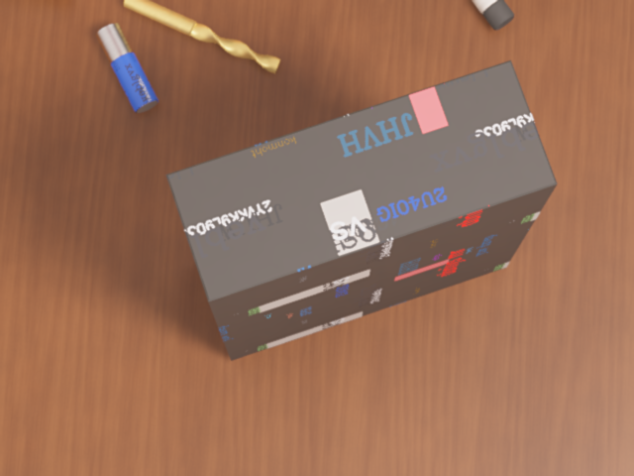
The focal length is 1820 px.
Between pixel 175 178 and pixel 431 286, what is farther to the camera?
pixel 431 286

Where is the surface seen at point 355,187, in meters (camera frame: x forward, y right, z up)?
(0.785, 0.016, 0.022)

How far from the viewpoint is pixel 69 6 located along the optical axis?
40.34 inches

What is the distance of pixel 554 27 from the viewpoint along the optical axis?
102.3 cm

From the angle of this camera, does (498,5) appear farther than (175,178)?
Yes

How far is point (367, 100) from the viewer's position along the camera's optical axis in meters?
1.015

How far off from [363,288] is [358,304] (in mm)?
53

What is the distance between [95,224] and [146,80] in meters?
0.084

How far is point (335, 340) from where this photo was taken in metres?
0.990

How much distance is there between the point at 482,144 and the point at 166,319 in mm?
269

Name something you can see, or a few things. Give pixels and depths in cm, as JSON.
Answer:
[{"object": "battery", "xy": [127, 67], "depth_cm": 100.3}, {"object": "box", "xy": [365, 209], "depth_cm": 78.3}]

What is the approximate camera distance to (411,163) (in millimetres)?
787

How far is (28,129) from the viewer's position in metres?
1.012

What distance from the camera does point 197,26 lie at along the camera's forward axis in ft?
3.335

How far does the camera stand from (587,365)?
0.988 m

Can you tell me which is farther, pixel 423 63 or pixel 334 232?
pixel 423 63

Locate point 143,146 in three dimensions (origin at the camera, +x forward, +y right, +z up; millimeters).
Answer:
(1010, -96, 51)

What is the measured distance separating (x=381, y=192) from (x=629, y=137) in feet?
0.891
